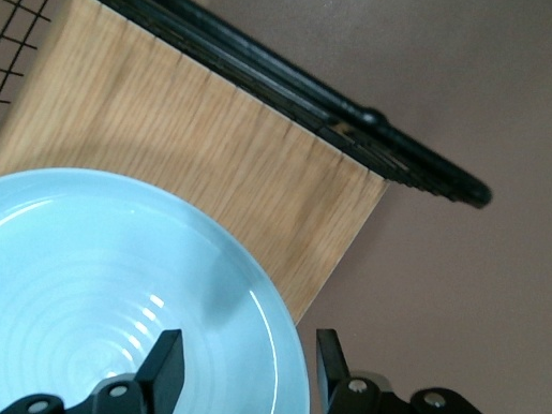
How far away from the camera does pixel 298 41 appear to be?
12.18 inches

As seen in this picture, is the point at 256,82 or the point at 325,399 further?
the point at 325,399

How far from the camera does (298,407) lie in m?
0.17

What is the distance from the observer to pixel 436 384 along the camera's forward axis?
34.5cm

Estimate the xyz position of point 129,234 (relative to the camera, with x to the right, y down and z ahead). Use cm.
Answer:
(-5.9, 1.1, 16.6)

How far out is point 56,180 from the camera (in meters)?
0.15

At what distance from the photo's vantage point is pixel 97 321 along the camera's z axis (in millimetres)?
177

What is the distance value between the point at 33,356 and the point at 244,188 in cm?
11.8

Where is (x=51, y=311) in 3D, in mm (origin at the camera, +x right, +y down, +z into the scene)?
(-95, 44, 176)

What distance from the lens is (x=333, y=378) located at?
0.12 metres

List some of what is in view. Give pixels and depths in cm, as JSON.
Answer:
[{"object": "plate", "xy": [70, 294], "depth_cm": 17.4}]

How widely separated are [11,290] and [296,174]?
128 millimetres

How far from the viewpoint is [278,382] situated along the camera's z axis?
172mm

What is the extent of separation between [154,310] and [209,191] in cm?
5.5

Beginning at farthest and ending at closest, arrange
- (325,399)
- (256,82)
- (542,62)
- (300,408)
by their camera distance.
(542,62), (300,408), (325,399), (256,82)

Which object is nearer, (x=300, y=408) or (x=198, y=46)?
(x=198, y=46)

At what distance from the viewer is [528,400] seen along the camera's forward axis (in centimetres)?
34.3

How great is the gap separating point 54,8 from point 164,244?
10.23 inches
